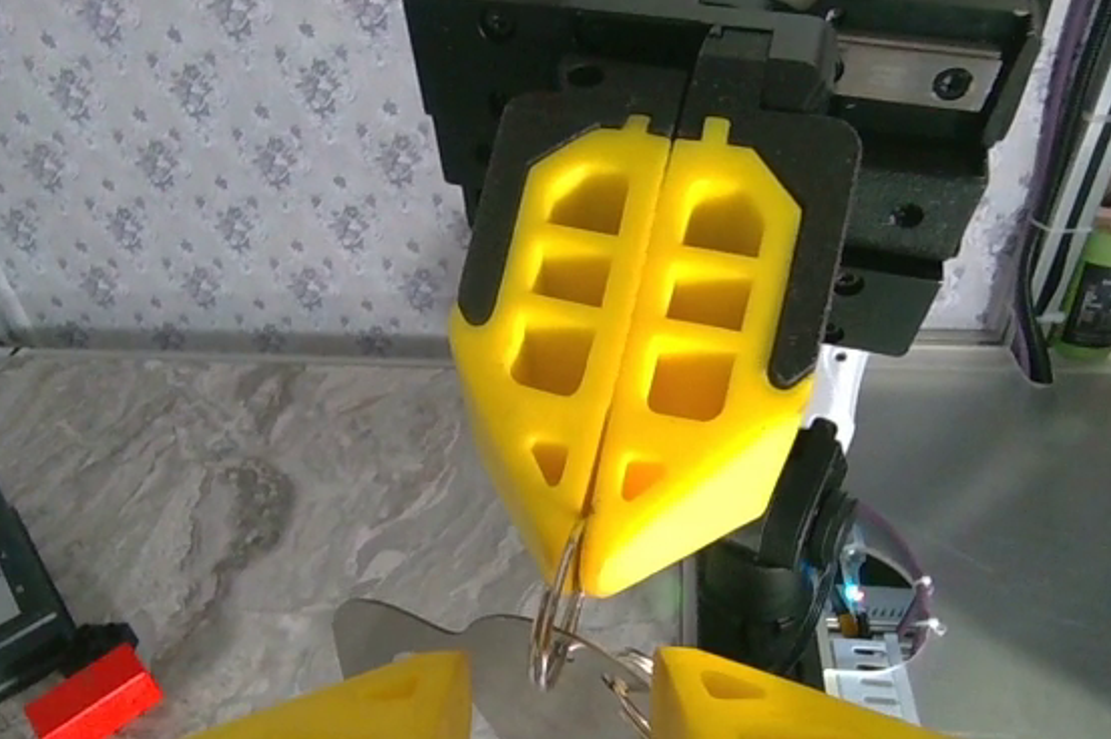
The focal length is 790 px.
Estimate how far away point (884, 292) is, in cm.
15.1
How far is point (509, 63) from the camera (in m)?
0.133
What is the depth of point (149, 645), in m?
0.498
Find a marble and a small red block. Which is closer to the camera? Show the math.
Marble: pixel (207, 503), depth ≈ 59.7 cm
Small red block: pixel (115, 689), depth ≈ 44.2 cm
Comparison: 44.2 < 59.7
Closer to the camera: small red block
